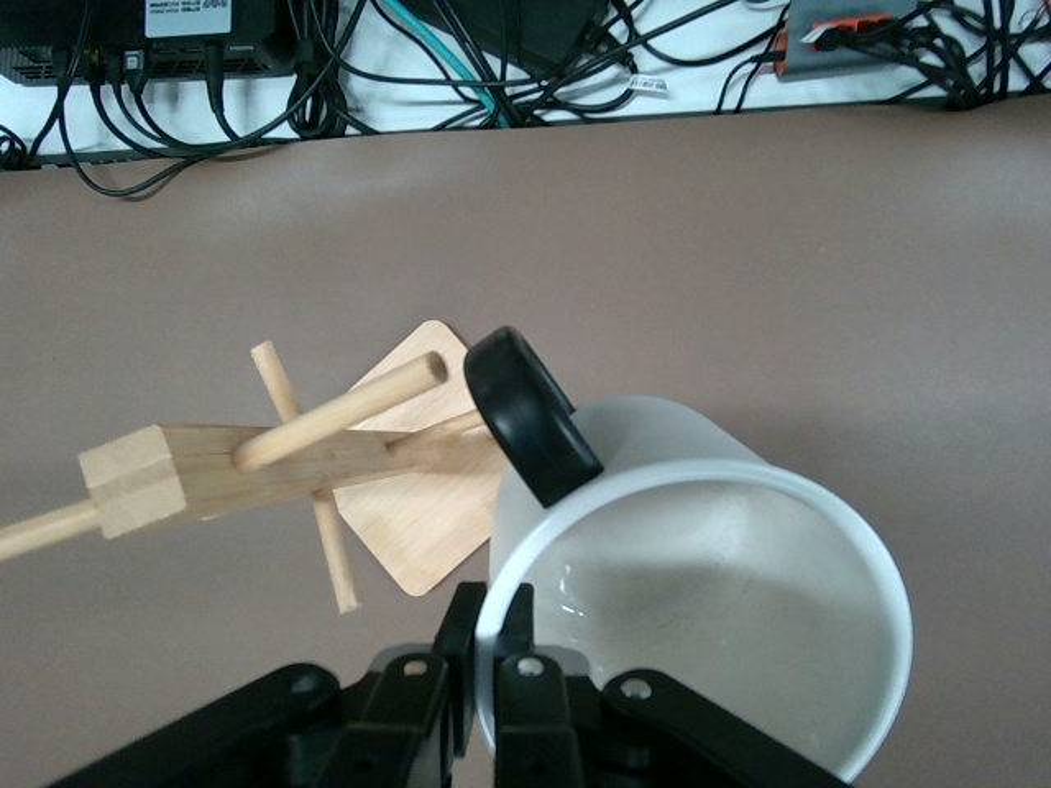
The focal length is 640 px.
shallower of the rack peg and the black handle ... the black handle
